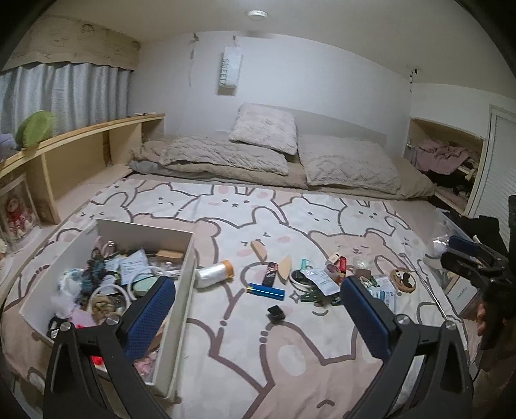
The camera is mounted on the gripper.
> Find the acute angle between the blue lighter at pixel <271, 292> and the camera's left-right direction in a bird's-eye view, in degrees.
11
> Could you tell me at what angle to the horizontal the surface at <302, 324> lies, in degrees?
0
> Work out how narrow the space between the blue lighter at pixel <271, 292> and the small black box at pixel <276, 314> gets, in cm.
4.2
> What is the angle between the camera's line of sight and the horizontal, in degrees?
27
